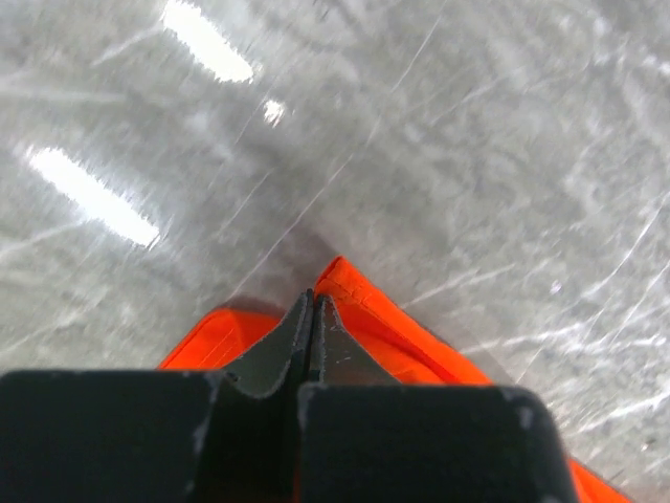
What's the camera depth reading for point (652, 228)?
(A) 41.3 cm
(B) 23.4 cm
B
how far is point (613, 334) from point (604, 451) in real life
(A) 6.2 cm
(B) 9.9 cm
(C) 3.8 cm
B
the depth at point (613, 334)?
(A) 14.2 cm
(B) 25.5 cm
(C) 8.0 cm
B
